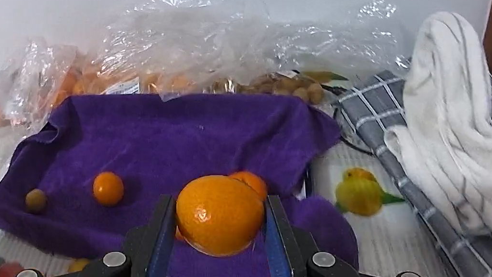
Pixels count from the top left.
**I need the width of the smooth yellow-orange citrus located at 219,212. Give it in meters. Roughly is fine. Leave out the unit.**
0.03

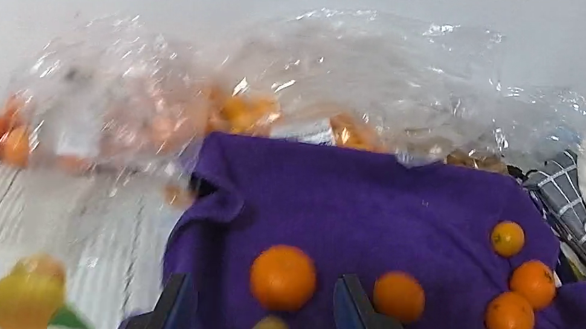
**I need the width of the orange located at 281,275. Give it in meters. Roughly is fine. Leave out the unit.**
0.04

